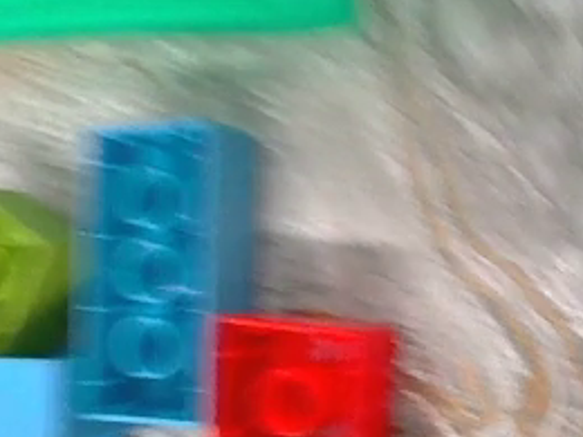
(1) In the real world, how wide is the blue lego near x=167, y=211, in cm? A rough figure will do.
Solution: Approximately 4 centimetres
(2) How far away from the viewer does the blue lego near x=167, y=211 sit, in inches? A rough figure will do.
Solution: Approximately 7 inches
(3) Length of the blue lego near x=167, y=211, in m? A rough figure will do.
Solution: Approximately 0.06 metres
